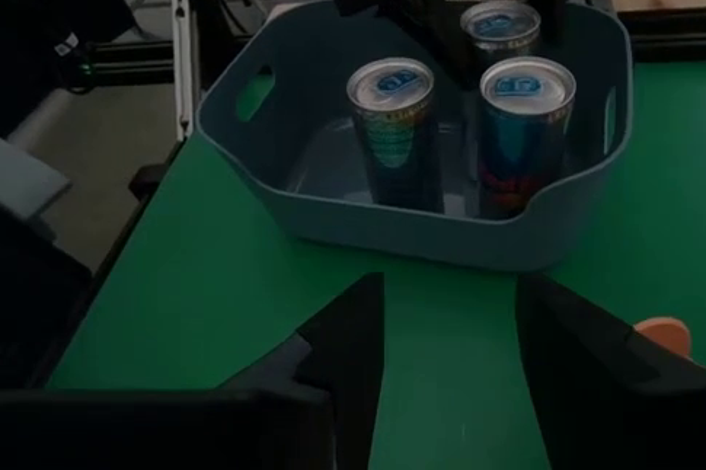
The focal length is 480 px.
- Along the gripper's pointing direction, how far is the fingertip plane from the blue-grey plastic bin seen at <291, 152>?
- approx. 12.6 in
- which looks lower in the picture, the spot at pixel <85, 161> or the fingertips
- the fingertips
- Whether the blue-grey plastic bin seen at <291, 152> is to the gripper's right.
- no
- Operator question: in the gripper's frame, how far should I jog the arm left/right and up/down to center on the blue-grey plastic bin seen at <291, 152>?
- left: 4.1 in, down: 1.7 in
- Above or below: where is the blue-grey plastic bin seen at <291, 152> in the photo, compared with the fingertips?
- above
